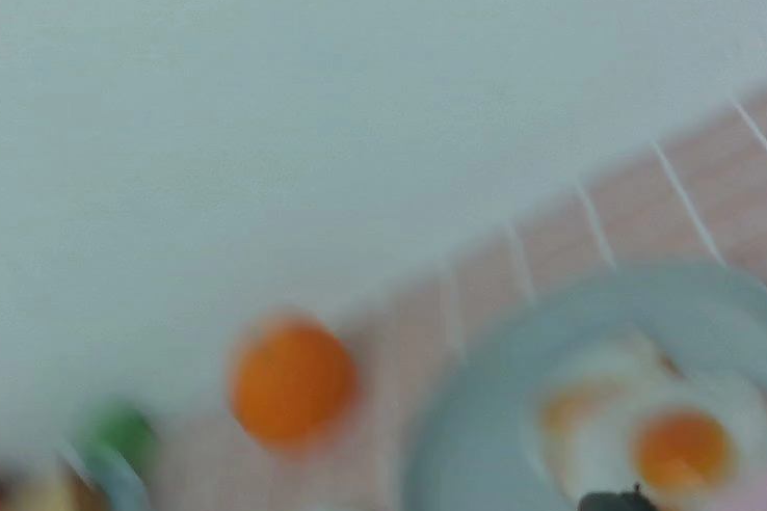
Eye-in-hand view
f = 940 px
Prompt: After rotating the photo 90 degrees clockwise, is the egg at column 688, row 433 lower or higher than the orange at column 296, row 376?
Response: lower

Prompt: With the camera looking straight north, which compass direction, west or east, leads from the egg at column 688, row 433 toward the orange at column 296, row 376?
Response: west

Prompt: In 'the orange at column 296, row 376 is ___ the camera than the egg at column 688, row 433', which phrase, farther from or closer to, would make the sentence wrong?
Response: closer to

